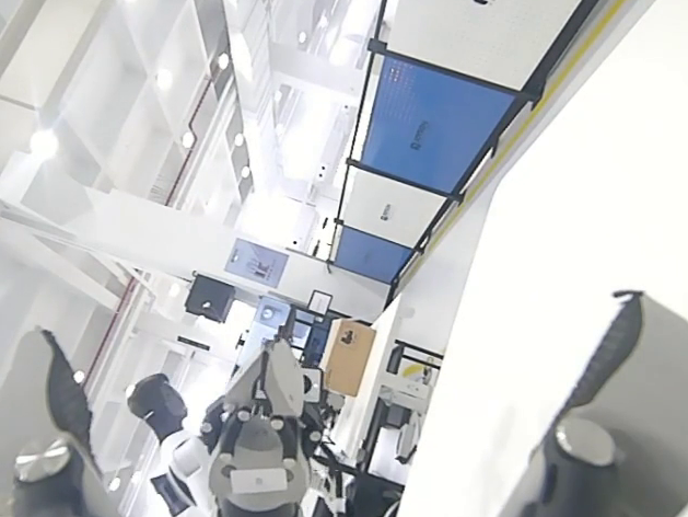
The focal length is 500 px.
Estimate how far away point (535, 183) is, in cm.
60.1
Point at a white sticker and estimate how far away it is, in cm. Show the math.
Position in the image: (271, 475)
Edges: (231, 482), (288, 478)
Size in pixels = sqrt((288 - 231)^2 + (482 - 478)^2) = 57 px
Real size ≈ 4.3 cm
Distance from the camera = focal length * real size / size in pixels = 500 * 4.3 / 57 = 37.7 cm
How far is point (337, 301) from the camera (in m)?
5.611
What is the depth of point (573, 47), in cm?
268.6
